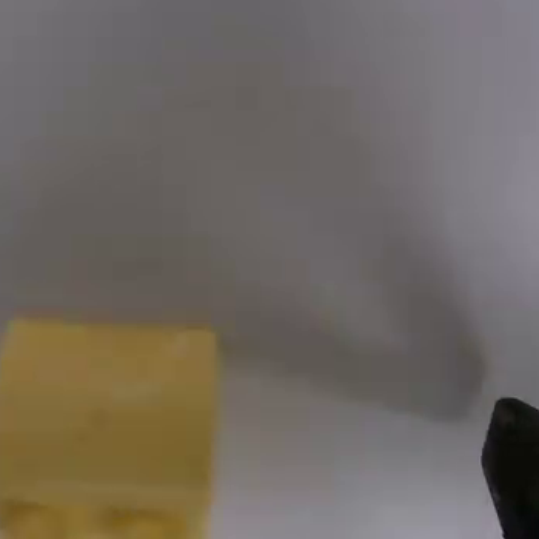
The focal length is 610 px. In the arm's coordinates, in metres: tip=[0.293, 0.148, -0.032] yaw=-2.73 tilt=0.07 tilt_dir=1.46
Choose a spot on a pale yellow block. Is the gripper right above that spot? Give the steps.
Pale yellow block: at (102, 408)
Spot straight below the gripper: (192, 438)
Error right in the picture ≈ -0.012 m
Error up in the picture ≈ 0.013 m
Picture right, in the arm's axes = (cos(yaw), sin(yaw)) = (cos(-2.73), sin(-2.73)) = (-0.916, -0.400)
Picture up, in the arm's axes = (-sin(yaw), cos(yaw)) = (0.400, -0.916)
Move = error right × picture right + error up × picture up = -0.012 × (-0.916, -0.400) + 0.013 × (0.400, -0.916) = (0.016, -0.007) m
New position = tip + move = (0.293, 0.148) + (0.016, -0.007) = (0.309, 0.141) m
Distance to move = √(0.016² + (-0.007)²) = 0.017 m
Lined up (within 0.02 m)? 0.017 < 0.02, so yes
